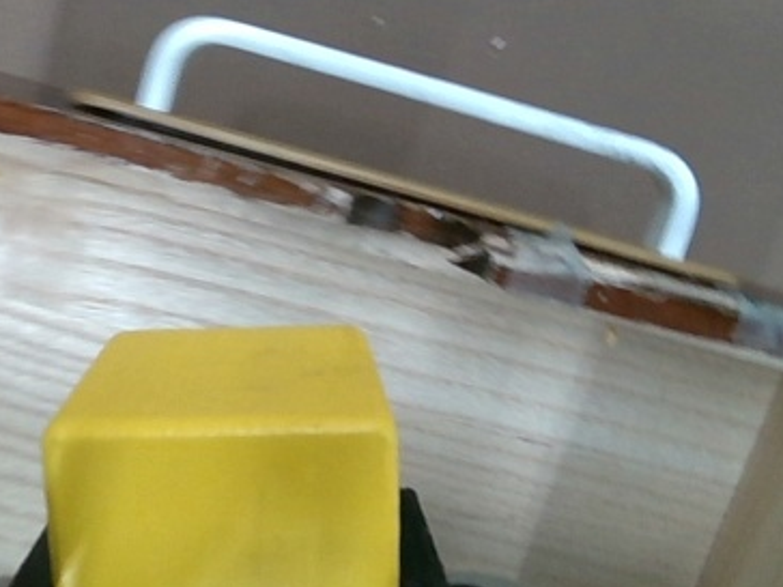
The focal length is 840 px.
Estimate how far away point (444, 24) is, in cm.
36.9
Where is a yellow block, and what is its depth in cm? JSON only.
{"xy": [226, 474], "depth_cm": 11.4}
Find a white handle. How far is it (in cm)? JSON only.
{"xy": [674, 222], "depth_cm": 24.3}
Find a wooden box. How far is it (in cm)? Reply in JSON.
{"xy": [627, 431], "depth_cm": 28.7}
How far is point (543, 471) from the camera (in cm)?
29.0
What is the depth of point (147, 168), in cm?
20.0
